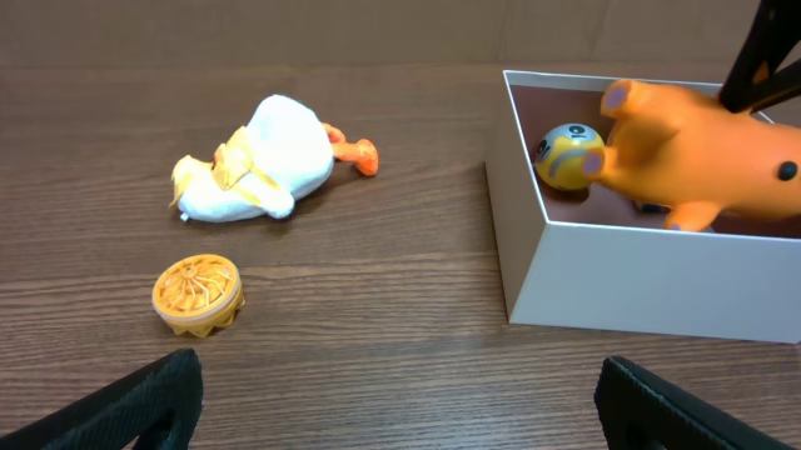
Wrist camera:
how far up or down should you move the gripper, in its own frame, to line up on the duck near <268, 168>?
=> 2.3 cm down.
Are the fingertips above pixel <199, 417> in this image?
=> Yes.
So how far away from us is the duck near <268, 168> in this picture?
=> 30.5 cm.
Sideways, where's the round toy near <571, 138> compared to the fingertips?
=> 14.1 cm to the right.
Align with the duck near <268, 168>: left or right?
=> Left.
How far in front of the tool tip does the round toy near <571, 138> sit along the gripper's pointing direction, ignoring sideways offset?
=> 26.5 cm.
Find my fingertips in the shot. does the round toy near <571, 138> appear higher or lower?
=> Higher.
